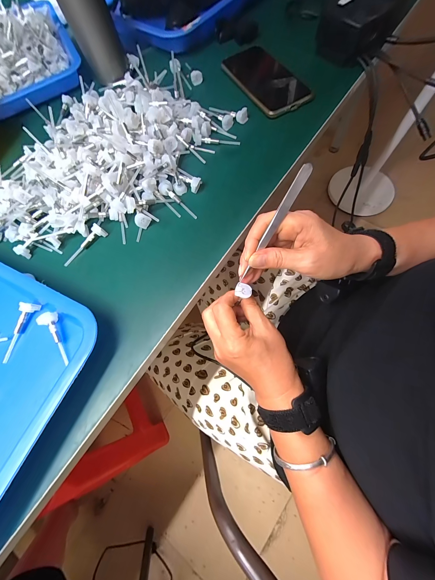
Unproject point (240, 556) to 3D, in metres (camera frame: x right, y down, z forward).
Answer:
(0.029, 0.326, 0.274)

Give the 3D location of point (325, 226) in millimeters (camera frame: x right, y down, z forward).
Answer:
(106, -62, 220)

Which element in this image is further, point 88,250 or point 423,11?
point 423,11

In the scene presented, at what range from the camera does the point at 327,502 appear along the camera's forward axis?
205 mm

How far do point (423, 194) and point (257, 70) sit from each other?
101.4 cm

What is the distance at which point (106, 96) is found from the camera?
0.330 meters

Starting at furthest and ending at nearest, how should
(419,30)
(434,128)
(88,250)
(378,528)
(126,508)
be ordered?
1. (434,128)
2. (126,508)
3. (419,30)
4. (88,250)
5. (378,528)

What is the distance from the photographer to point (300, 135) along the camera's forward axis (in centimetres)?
31.9

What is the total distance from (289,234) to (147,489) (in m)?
1.047

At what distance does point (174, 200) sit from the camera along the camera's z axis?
0.976 ft

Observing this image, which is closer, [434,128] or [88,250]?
[88,250]

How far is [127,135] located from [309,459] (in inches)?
16.44

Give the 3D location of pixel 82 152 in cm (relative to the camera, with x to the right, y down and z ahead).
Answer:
(-17.3, -17.6, 28.8)

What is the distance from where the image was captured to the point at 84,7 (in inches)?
12.99

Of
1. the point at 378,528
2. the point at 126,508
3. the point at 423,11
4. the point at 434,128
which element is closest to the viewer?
the point at 378,528

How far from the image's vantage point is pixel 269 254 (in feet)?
0.753

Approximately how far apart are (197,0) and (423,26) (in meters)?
0.563

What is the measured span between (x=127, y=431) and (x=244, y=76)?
1.199 metres

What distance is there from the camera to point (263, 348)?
226mm

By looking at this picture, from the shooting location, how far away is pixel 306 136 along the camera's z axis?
1.046 ft

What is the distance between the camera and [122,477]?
0.837 metres

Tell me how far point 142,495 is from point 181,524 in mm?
166
